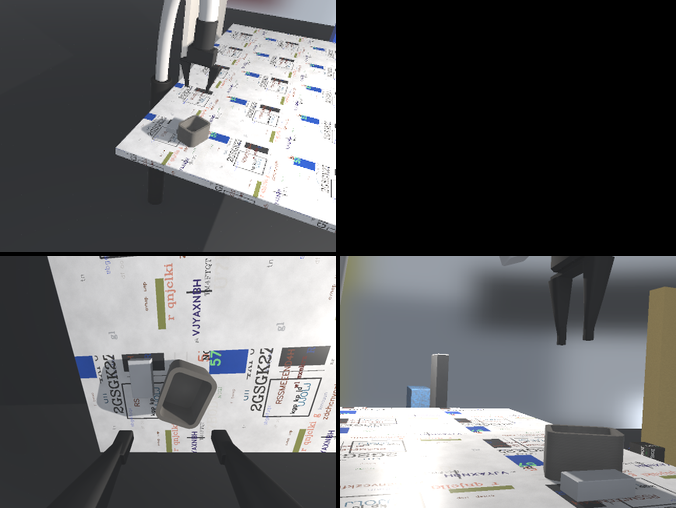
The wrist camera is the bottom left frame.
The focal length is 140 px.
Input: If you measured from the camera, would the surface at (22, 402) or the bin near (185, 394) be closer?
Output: bin near (185, 394)
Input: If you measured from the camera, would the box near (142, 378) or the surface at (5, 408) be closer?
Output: box near (142, 378)
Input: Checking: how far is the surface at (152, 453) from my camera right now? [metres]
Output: 1.268
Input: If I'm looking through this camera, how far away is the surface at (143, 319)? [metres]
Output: 0.229
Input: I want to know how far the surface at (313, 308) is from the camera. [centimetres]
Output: 21.2
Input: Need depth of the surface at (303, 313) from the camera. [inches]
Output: 8.5
